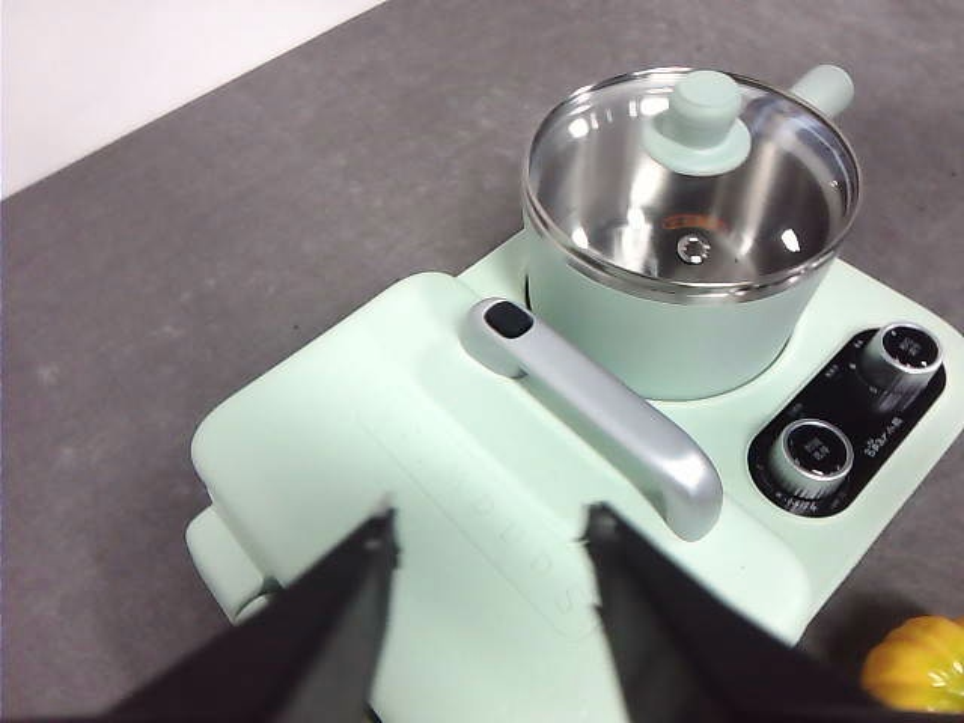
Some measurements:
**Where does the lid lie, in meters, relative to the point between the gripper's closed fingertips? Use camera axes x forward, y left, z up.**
(0.209, -0.092, 0.114)

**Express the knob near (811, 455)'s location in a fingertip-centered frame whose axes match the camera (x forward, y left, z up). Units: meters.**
(0.195, -0.146, -0.014)

